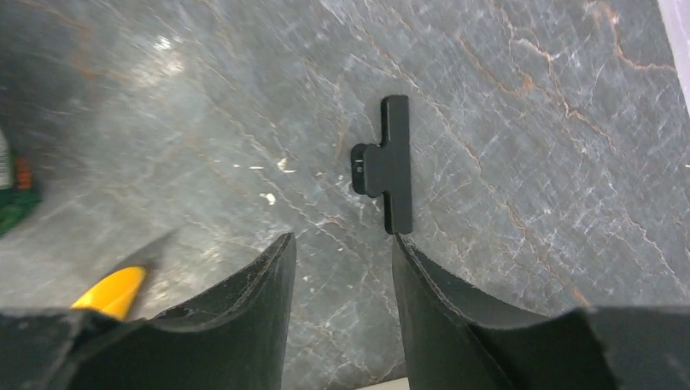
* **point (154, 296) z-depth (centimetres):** 25.0
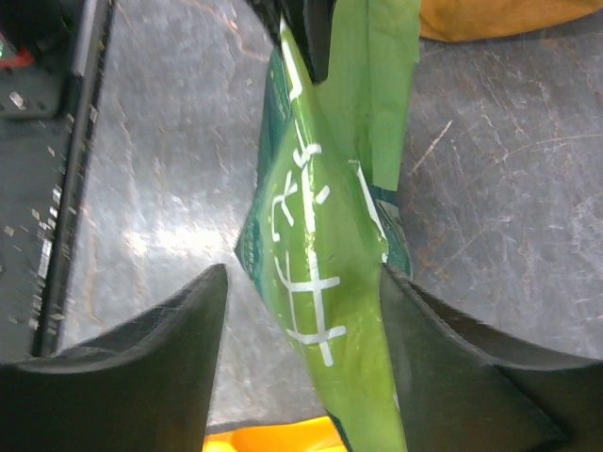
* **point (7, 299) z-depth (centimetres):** 34.0
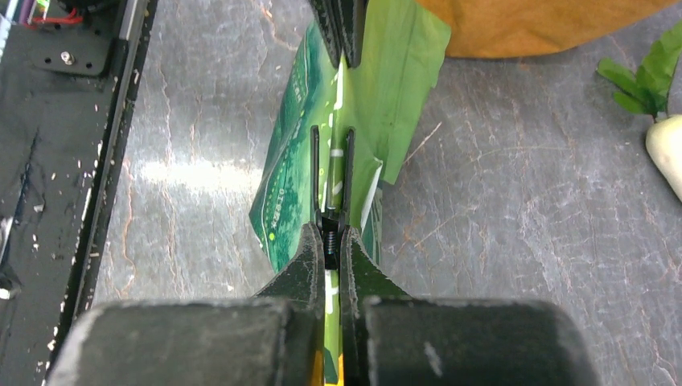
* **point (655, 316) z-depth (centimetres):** 37.0
